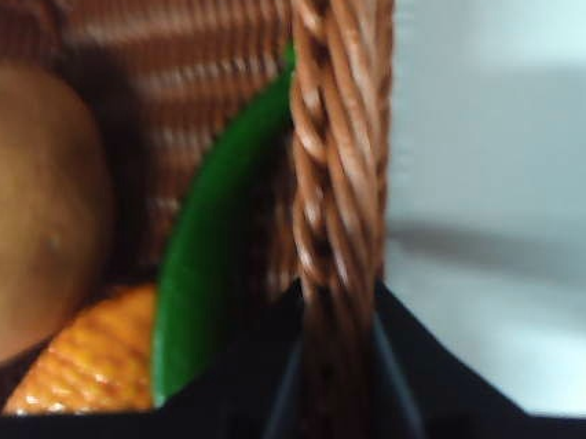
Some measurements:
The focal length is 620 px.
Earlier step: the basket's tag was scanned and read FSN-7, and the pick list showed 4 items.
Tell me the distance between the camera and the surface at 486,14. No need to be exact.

7 inches

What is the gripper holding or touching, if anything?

Its dark fingers are at the braided brown rim, one on each side, and seem to be gripping it.

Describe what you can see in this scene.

A brown woven basket holds a long green item that looks like a pepper, a rounded tan item and a bumpy orange item that looks like corn. The basket's braided rim runs down the middle of the view, with a pale surface on the other side. Dark gripper fingers show at the bottom, and the picture is blurry.

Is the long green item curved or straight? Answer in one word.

Curved

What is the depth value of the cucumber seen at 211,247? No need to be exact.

6 inches

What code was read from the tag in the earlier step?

The tag read FSN-7.

